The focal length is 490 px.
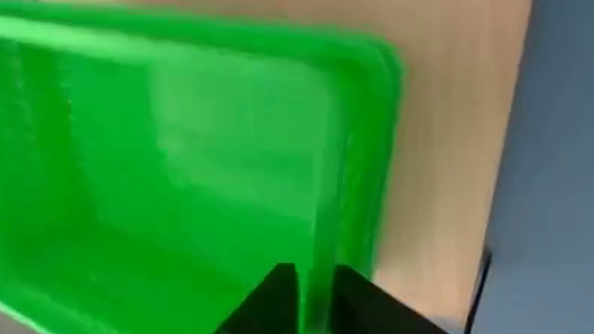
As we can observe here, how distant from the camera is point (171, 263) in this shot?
0.195 metres

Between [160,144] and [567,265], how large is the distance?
164 mm

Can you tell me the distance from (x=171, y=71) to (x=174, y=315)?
87 mm

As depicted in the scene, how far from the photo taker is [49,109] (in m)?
0.189

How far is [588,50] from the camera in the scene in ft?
0.547

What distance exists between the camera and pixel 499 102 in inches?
5.62

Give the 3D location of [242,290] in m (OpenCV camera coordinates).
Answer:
(-0.021, 0.048, 0.185)

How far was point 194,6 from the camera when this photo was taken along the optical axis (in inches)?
6.88

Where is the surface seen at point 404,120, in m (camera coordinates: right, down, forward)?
(0.033, -0.014, 0.156)

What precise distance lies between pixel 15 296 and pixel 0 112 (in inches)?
2.77

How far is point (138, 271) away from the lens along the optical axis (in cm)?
19.0

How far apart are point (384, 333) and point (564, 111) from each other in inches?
5.40

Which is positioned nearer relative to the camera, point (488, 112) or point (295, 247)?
point (488, 112)

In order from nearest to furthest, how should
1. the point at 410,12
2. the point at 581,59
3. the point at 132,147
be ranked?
1. the point at 410,12
2. the point at 581,59
3. the point at 132,147

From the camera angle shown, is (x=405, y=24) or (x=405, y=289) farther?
(x=405, y=289)

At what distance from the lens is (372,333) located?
7.3 cm

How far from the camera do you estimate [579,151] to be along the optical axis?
17.8 cm

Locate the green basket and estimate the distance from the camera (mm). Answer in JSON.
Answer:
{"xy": [129, 188], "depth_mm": 199}
